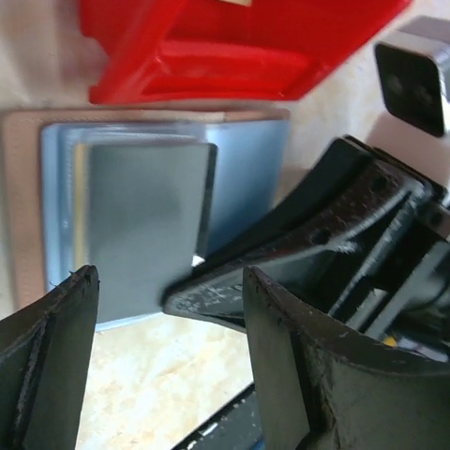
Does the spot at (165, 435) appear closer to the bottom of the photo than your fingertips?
Yes.
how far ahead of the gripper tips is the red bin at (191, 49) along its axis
The red bin at (191, 49) is 5.3 centimeters ahead.
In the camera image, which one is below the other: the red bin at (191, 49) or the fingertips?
The fingertips appear below the red bin at (191, 49) in the camera image.
